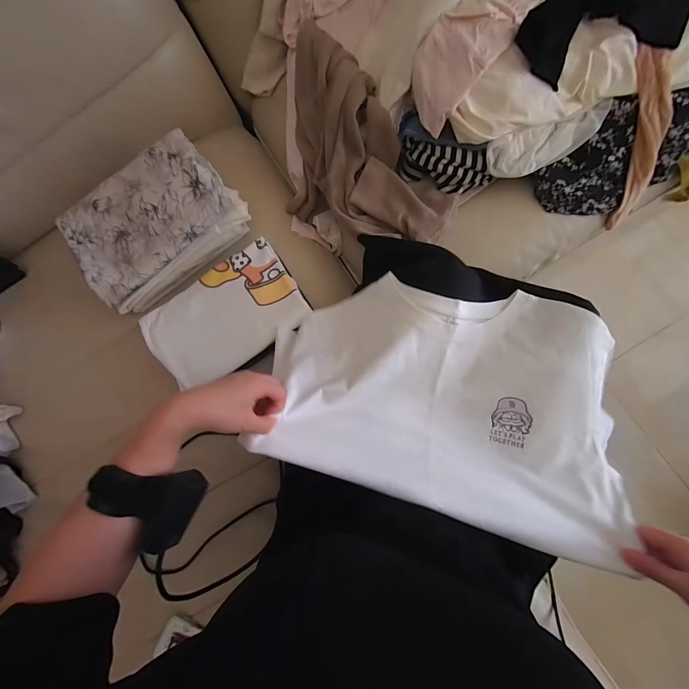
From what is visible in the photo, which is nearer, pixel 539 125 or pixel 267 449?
pixel 267 449

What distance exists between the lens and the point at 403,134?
1.565ft

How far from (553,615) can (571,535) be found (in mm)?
223

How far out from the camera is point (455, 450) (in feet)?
1.280

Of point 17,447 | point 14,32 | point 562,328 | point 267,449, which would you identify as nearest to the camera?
point 267,449

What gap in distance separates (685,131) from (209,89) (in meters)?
0.805

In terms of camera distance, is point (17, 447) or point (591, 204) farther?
point (17, 447)

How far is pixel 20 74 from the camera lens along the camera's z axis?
0.485m

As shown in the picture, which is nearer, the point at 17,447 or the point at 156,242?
the point at 156,242

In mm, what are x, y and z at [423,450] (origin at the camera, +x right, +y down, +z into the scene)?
(98, 131, 385)

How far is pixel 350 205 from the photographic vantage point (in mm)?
501

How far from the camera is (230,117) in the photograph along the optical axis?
68.6 centimetres

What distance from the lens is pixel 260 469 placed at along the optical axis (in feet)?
1.866

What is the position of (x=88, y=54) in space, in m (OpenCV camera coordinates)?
(-0.423, -0.480, 0.515)

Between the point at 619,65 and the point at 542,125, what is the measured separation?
10.6 cm

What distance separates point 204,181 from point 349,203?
23.0 centimetres

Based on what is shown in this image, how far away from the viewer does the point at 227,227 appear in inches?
20.79

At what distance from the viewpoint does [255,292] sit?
497 mm

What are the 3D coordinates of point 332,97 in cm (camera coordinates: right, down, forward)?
(-1.8, -36.9, 46.6)

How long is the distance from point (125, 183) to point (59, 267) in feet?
0.874

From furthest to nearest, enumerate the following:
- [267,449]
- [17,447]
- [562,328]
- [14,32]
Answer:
[17,447], [14,32], [562,328], [267,449]

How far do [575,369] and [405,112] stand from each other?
17.07 inches

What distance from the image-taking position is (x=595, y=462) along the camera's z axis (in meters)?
0.382
